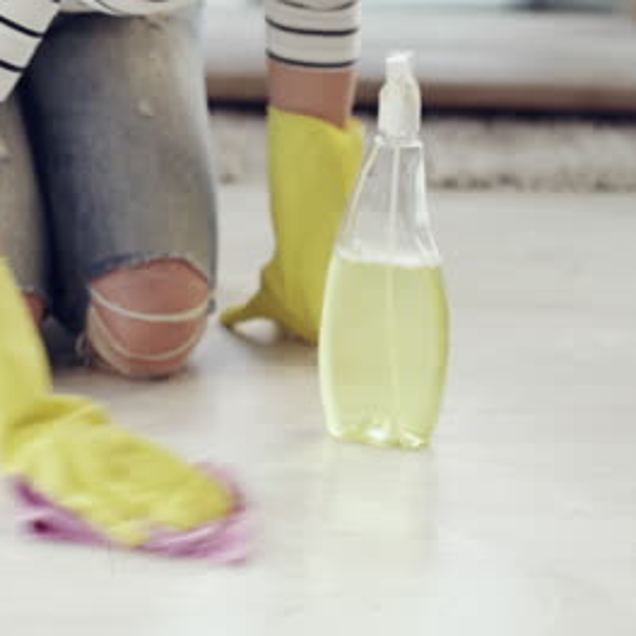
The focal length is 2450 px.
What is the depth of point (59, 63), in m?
1.957
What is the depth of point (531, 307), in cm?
210.4
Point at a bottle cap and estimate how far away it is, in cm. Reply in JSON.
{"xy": [401, 97], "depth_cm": 168.0}
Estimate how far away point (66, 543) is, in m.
1.604
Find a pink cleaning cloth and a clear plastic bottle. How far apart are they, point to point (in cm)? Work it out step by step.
Pink cleaning cloth: at (160, 543), depth ≈ 158.8 cm
Clear plastic bottle: at (389, 290), depth ≈ 171.2 cm
Offset across the image ≈ 22.6 cm
Depth offset = 171.2 - 158.8 = 12.4 cm
Total distance = √(offset across the image² + depth offset²) = √(22.6² + 12.4²) = 25.8 cm
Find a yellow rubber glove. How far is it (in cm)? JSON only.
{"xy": [49, 422], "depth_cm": 162.7}
